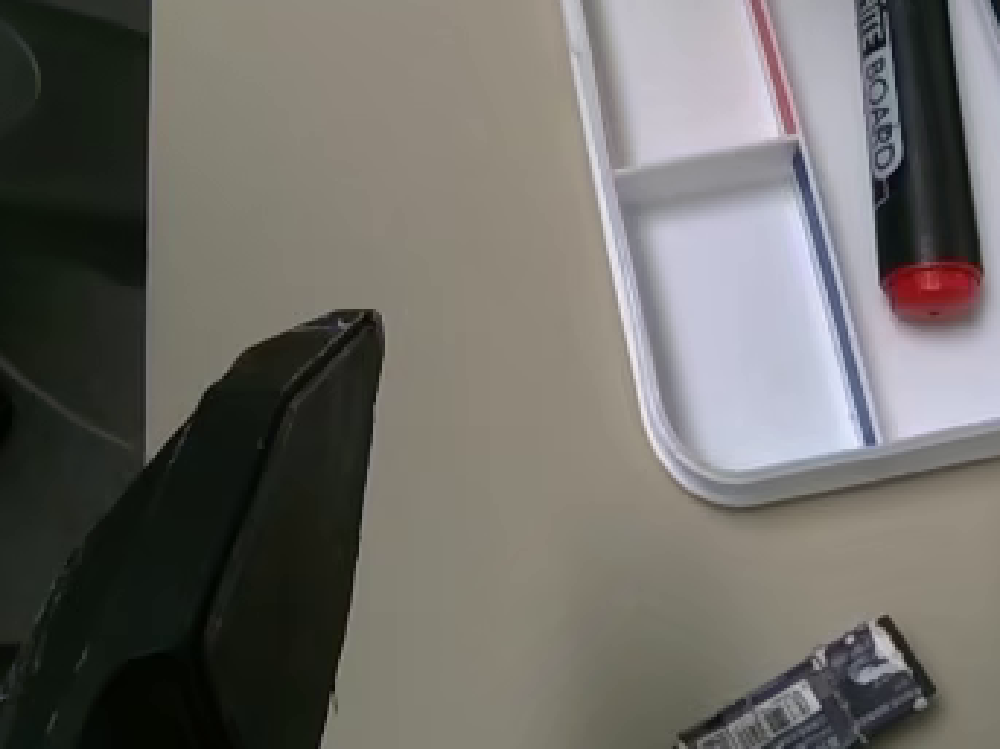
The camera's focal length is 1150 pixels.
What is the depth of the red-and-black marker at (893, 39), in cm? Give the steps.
Actual size ≈ 1.6 cm
Edge pixels: (861, 42), (948, 34)
Size in pixels = √((948 - 861)² + (42 - 34)²) = 87 px
Distance = focal length × actual size / size in pixels = 1150 × 1.6 / 87 = 21.1 cm
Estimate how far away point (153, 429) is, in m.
0.23
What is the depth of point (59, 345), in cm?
102.2
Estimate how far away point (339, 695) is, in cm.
20.8
